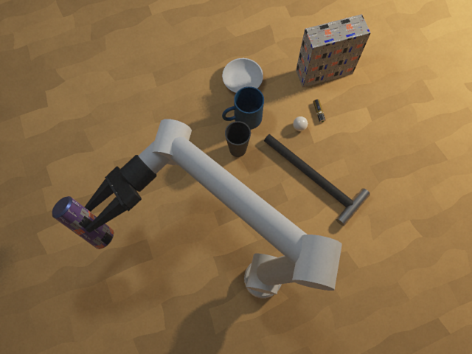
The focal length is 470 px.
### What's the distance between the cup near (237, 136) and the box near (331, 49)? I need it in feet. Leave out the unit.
1.1

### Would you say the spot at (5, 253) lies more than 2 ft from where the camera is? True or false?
true

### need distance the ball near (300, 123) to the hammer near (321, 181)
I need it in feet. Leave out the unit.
0.6

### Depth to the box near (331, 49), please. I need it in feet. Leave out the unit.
3.9

